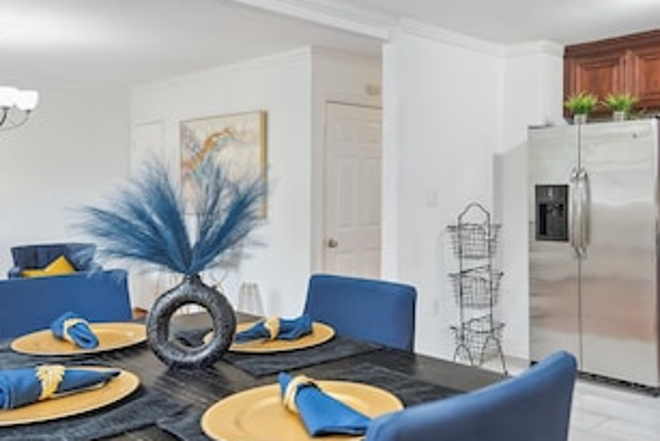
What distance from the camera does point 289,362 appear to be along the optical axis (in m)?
1.73

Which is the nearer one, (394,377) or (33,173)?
(394,377)

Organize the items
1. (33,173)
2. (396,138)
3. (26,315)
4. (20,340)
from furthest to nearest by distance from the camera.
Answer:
(33,173) > (396,138) > (26,315) > (20,340)

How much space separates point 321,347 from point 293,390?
0.57 metres

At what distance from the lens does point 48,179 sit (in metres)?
6.60

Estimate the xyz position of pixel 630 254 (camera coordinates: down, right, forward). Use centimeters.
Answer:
(20, 179, 383)

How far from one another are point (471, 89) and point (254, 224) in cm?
299

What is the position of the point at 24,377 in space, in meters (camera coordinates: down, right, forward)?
(0.32, -0.62, 1.41)

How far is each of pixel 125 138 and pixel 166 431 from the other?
625cm

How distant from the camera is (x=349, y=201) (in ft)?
17.0

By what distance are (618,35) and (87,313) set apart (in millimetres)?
3636

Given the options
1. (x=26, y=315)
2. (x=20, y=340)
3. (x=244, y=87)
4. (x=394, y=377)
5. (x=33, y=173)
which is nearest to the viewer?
(x=394, y=377)

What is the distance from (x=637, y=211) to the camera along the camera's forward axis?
12.4 ft

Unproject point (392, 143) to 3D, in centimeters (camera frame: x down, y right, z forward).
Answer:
(-49, 40, 406)

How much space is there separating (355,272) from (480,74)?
1828 millimetres

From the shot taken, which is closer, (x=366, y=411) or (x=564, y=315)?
(x=366, y=411)

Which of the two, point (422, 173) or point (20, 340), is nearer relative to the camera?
point (20, 340)

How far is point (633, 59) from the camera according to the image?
4224mm

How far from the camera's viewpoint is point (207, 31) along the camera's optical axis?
4.45 meters

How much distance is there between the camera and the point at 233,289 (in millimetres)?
5603

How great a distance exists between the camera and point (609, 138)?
12.8ft

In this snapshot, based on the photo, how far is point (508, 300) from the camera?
4.64 metres

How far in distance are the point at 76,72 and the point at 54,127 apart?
767 millimetres
